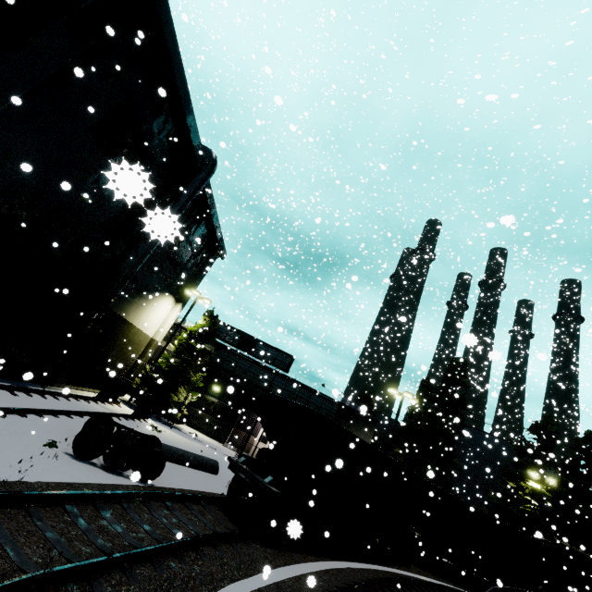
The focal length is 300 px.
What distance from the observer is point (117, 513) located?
7012 mm

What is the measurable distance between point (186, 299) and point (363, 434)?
67.8 feet

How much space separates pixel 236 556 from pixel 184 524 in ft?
5.33

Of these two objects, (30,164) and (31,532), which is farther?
(30,164)

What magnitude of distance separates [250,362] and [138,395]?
12652mm

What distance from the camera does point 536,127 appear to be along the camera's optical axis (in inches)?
311

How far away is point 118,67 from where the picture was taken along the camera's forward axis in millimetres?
9516

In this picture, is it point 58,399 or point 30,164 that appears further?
point 58,399

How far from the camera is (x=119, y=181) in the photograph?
1.02m

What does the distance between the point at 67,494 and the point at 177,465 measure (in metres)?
8.02

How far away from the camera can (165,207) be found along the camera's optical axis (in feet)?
56.9

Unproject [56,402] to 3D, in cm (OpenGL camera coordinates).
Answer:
(-1072, -479, -1327)

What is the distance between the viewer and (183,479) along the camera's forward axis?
39.6 ft

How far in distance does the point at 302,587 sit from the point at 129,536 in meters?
4.99

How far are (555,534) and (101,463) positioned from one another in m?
41.8

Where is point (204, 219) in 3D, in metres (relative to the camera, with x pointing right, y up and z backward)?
(-7.65, 6.41, -24.86)

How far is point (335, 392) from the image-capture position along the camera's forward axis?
776 centimetres

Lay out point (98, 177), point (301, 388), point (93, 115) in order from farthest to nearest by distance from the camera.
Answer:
point (301, 388) → point (98, 177) → point (93, 115)

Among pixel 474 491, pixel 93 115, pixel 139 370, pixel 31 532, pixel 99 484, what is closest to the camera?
pixel 31 532

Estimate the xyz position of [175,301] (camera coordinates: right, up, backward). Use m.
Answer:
(-10.88, -0.46, -26.67)

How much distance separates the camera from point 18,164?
34.6ft

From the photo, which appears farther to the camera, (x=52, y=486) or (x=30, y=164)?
(x=30, y=164)

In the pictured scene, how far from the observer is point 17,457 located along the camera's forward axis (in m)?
7.48
